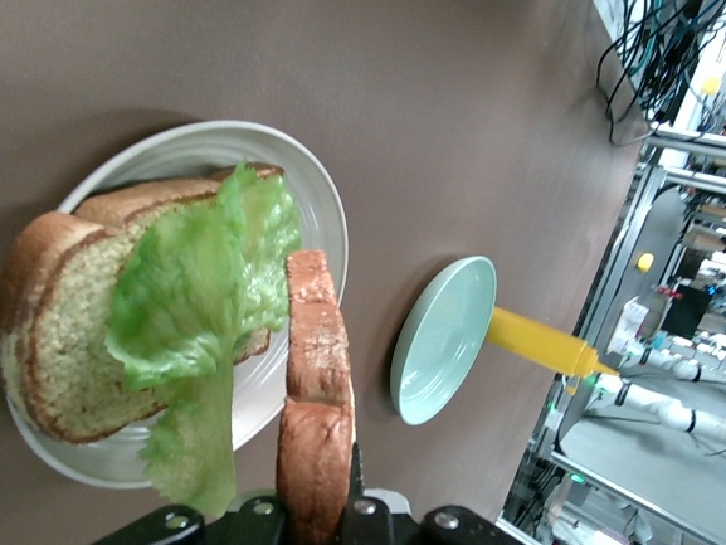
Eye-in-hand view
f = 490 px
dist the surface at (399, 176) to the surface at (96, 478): 11.2 inches
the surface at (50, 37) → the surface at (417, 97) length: 9.9 inches
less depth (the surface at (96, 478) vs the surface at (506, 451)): the surface at (96, 478)
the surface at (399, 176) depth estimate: 15.3 inches
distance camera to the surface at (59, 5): 6.9 inches
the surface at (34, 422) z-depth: 7.0 inches
